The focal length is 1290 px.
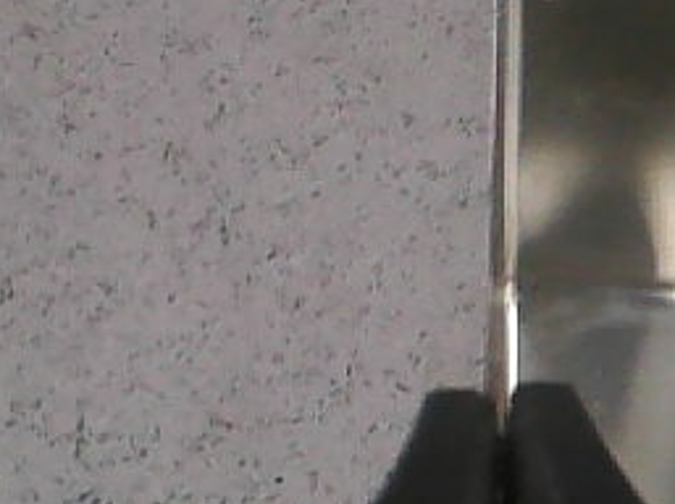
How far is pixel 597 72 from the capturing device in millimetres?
457

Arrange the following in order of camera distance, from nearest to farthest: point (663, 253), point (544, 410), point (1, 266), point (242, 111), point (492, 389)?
point (544, 410), point (492, 389), point (1, 266), point (242, 111), point (663, 253)

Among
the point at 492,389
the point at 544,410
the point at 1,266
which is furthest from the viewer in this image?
the point at 1,266

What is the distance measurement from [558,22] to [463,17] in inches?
2.33

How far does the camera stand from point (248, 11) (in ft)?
1.313

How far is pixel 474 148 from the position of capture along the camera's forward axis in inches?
14.41

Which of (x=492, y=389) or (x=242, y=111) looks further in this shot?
(x=242, y=111)

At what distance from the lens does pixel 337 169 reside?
1.194ft

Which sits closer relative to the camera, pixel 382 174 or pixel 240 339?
pixel 240 339

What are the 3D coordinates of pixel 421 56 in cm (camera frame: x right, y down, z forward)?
(2.5, -5.9, 38.7)

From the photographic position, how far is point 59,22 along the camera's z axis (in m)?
0.400

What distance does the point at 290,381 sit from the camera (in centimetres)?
32.8

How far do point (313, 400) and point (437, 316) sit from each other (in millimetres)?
39

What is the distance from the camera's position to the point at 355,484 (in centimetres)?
31.3

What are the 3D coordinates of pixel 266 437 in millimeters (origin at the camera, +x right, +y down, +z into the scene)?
(-17, 44, 320)

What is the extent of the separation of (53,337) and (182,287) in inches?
1.34

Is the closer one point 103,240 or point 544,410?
point 544,410

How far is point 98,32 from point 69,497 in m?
0.150

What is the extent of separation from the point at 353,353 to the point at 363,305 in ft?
0.047

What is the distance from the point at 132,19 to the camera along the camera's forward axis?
400 millimetres

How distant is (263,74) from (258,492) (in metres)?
0.131

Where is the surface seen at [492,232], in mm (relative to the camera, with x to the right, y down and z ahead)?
(43, -5, 354)

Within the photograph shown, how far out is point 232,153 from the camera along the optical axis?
0.368 meters
